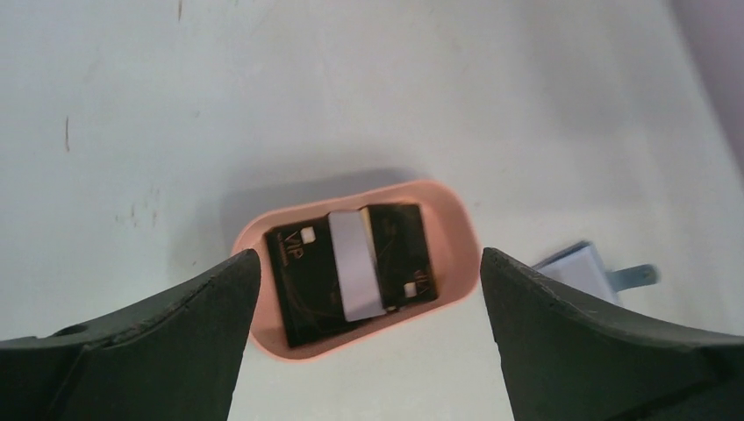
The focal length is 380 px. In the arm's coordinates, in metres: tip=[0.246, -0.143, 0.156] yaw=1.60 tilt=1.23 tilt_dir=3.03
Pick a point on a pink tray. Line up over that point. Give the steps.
Pink tray: at (450, 236)
Going straight down, the gripper lands at: (299, 293)
Gap right in the image ≈ 0.129 m
Gap up in the image ≈ 0.054 m
Image right, in the arm's axes = (cos(yaw), sin(yaw)) = (cos(1.60), sin(1.60)) = (-0.029, 1.000)
Image up, in the arm's axes = (-sin(yaw), cos(yaw)) = (-1.000, -0.029)
Move = gap right * image right + gap up * image up = 0.129 * (-0.029, 1.000) + 0.054 * (-1.000, -0.029) = (-0.058, 0.127) m
Target = tip + move = (0.246, -0.143) + (-0.058, 0.127) = (0.188, -0.016) m
Distance to move = sqrt((-0.058)^2 + 0.127^2) = 0.140 m
Lined up to begin with (within 0.02 m)? 0.140 >= 0.02, so no
